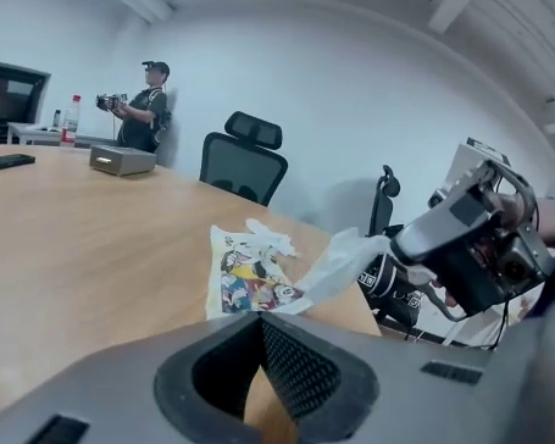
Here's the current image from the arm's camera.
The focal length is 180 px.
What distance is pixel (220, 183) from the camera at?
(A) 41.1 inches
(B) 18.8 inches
A
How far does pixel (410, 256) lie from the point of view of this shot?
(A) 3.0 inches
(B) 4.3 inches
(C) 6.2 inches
B
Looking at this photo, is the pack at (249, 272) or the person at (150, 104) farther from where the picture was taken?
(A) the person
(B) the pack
A
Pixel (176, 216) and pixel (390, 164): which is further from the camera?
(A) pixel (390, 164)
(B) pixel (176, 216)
A
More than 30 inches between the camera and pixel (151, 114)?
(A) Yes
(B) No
A
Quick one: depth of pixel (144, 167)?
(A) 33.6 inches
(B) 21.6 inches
B
